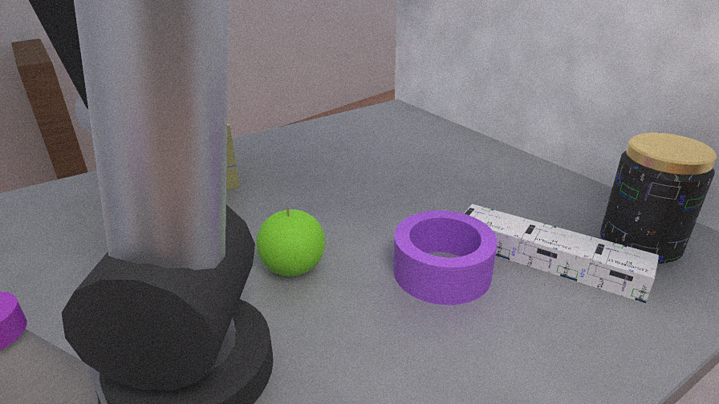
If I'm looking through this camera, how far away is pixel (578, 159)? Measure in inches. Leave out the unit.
29.2
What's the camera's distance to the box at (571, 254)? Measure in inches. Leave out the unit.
20.2
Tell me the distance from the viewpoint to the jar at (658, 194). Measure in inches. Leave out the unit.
19.9
